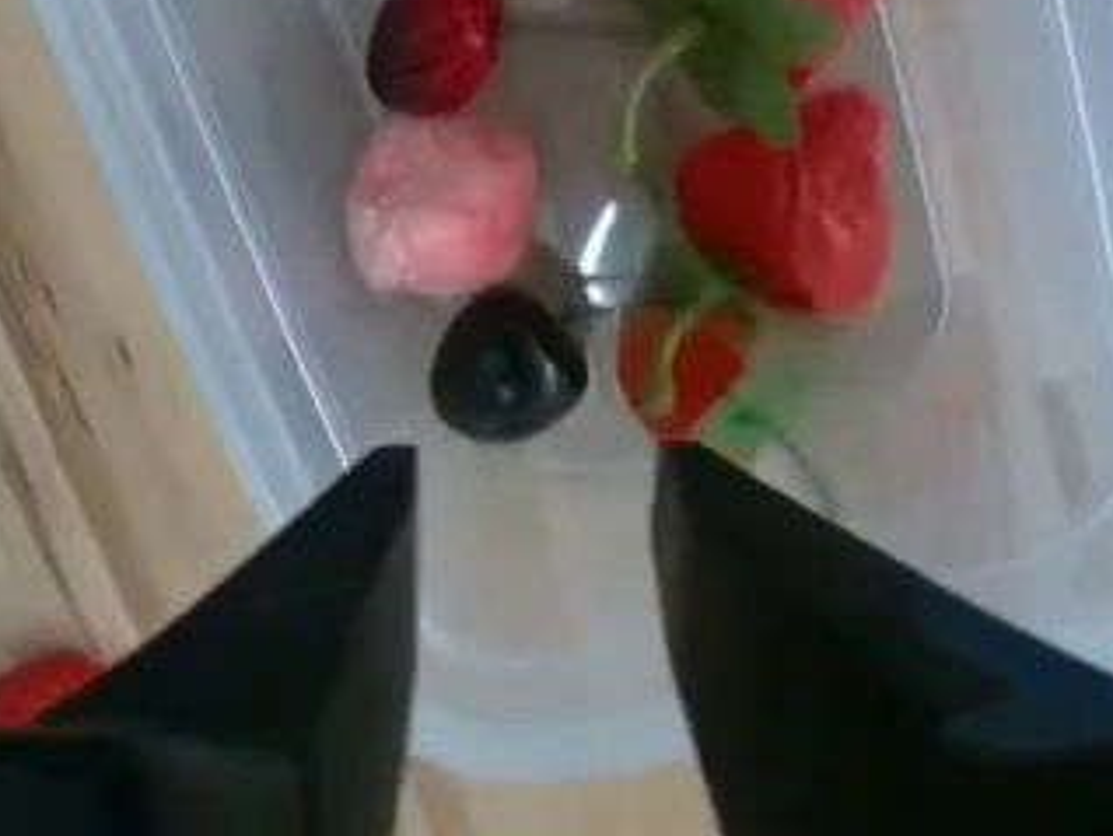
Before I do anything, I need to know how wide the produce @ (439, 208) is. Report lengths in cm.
2.9 centimeters
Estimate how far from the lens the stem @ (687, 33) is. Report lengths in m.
0.155 meters
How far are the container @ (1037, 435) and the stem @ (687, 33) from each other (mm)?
96 millimeters
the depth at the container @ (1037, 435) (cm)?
19.0 centimeters
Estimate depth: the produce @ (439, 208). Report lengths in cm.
17.0 centimeters
